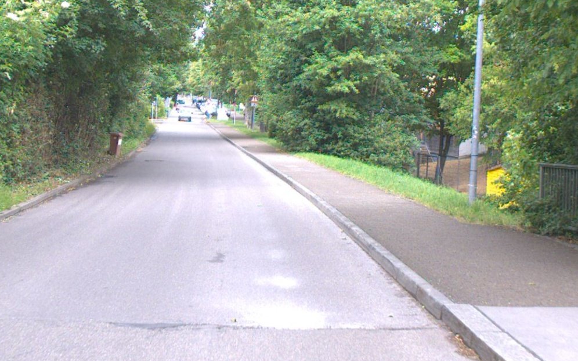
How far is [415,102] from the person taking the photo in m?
46.5

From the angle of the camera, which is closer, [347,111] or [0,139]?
[0,139]

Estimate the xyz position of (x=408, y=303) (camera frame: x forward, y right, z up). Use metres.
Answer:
(8.69, 1.09, -1.07)

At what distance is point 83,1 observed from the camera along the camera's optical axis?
21236 millimetres

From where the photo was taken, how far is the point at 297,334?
286 inches

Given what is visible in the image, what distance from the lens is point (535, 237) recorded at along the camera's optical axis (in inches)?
520

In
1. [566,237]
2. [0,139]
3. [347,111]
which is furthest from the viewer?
[347,111]

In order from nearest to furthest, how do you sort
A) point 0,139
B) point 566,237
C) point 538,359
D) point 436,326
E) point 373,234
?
point 538,359 < point 436,326 < point 373,234 < point 566,237 < point 0,139

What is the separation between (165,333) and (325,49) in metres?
38.3

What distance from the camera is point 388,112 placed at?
4622cm

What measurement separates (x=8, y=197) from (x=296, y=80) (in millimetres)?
29945

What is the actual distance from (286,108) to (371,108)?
473cm

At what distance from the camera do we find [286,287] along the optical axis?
30.9 feet

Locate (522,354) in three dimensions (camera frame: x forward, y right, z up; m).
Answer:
(6.10, 1.49, -1.06)

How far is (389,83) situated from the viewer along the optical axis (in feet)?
141

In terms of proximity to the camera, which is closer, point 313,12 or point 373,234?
point 373,234

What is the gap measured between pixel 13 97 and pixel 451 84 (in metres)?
36.3

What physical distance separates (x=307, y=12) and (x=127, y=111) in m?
9.73

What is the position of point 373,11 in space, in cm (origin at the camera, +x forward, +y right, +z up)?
(4204, 381, 725)

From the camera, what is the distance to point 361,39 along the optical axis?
146 feet

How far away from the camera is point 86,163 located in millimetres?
29327

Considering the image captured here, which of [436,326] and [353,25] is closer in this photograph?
[436,326]

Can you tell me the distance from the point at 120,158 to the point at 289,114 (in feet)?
35.5
